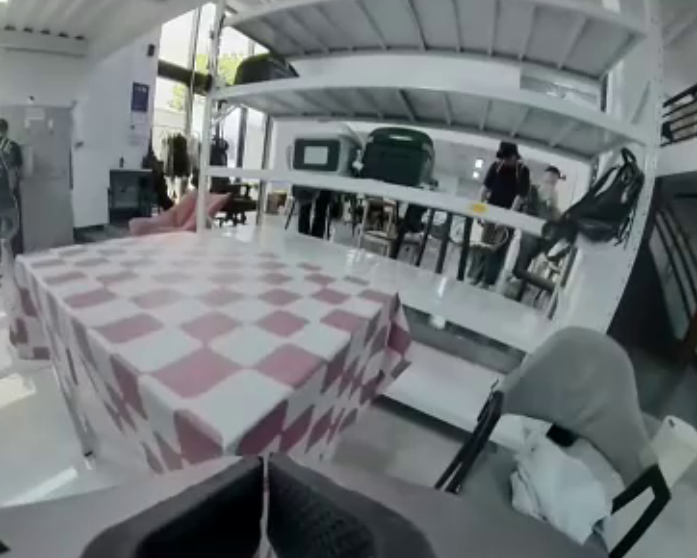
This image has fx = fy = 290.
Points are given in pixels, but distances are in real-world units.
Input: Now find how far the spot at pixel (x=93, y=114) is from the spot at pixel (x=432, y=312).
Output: ~4.64 meters
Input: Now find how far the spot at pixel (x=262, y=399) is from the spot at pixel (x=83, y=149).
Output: ~4.36 meters
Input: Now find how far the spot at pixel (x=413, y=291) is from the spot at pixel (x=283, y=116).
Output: ~1.46 meters
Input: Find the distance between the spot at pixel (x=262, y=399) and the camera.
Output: ~0.27 meters
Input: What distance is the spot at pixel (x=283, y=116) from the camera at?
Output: ~1.85 meters
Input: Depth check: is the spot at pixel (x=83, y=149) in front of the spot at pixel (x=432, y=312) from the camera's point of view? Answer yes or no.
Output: no
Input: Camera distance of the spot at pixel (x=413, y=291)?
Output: ~1.31 meters
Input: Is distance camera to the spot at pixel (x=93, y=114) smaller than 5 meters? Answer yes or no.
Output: yes
